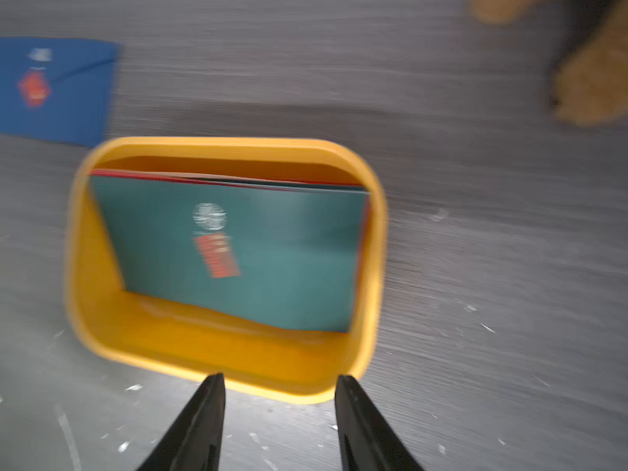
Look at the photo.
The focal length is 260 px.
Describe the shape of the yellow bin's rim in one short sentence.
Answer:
The rim is roughly rectangular with rounded corners.
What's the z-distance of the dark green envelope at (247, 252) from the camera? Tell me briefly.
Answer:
Depth: 18.9 cm.
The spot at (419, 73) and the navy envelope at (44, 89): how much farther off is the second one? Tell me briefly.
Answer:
It's 5.9 cm deeper.
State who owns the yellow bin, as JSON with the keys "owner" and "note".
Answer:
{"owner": null, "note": "The photo can't show who owns the yellow bin."}
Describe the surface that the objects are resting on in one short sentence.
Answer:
The objects rest on a grey surface with a wood-grain look and some light scuffs.
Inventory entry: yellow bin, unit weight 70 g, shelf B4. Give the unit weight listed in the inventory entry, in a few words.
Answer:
70 g
